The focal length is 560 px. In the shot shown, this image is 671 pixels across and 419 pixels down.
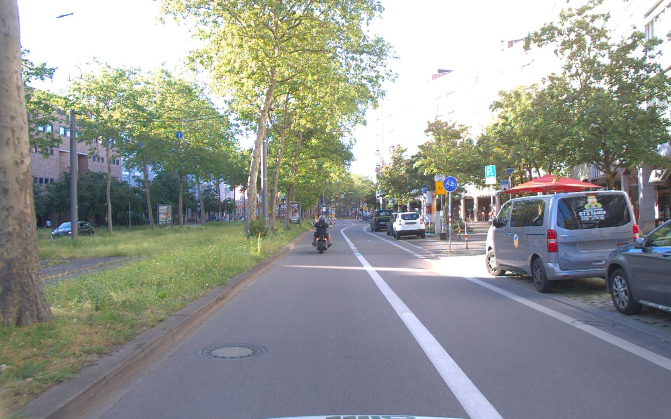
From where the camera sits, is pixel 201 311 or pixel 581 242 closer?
pixel 201 311

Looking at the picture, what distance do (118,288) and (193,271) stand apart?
1.56m

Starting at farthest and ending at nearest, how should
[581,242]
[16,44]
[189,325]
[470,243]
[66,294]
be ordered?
[470,243] → [581,242] → [66,294] → [189,325] → [16,44]

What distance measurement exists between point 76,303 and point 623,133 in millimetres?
18662

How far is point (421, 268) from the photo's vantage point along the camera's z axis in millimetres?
17302

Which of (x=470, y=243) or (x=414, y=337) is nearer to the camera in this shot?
(x=414, y=337)

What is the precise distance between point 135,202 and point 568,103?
67173mm

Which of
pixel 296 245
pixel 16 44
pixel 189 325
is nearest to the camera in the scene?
pixel 16 44

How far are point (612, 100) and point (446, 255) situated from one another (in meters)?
9.92

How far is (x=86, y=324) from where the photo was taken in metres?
6.76

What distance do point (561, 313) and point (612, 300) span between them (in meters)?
1.06

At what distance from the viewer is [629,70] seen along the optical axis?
21.2m

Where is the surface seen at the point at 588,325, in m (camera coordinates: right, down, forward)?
(3.49, 1.61, 7.96)

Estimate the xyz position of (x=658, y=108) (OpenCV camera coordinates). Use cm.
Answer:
(1314, -387, 2338)

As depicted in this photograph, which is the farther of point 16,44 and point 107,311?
point 107,311

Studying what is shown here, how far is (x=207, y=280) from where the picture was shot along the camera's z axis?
1170 cm

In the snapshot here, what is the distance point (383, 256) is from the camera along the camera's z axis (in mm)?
22721

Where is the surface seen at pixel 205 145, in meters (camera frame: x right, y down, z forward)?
(-14.90, -6.32, 61.90)

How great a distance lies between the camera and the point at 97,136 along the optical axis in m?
43.0

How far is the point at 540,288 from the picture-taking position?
37.1 ft

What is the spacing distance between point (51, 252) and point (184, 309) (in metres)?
18.9

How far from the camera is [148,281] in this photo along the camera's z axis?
36.0ft

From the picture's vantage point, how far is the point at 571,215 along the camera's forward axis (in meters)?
10.1
